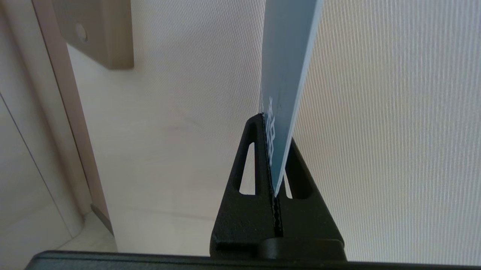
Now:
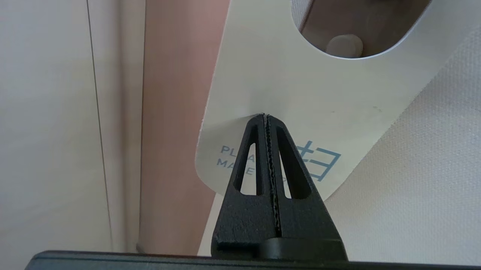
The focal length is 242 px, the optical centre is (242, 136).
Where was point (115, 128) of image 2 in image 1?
[14, 76]
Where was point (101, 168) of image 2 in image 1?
[11, 120]
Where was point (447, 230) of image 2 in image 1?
[163, 59]
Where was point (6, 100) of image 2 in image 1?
out of view
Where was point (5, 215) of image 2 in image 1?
out of view
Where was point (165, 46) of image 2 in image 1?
out of view
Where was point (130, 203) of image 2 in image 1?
[64, 160]
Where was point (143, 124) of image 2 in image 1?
[55, 75]
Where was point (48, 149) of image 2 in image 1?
out of view
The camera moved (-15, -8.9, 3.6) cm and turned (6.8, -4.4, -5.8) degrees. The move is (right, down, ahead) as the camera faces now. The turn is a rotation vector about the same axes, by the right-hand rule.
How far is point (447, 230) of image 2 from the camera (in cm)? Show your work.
Match in image 1: (163, 59)
Lens distortion: small
With the camera's turn undone = (163, 59) rotated by (-6.8, 4.4, 5.8) degrees = (191, 85)
Shift in x = 191 − 447 = -256 px
Pixels from centre = 191 − 242 = -51 px
Depth = (focal length × move right − pixels from centre × move ahead) ÷ shift = (242 × (-15) − (-51) × 3.6) ÷ (-256) = (-3630 − (-183.6)) ÷ (-256) = -3446.4 ÷ (-256) = 13.5 cm
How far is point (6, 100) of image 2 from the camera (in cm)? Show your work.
Match in image 1: out of view, so can't triangulate
Estimated depth ≈ 33.0 cm
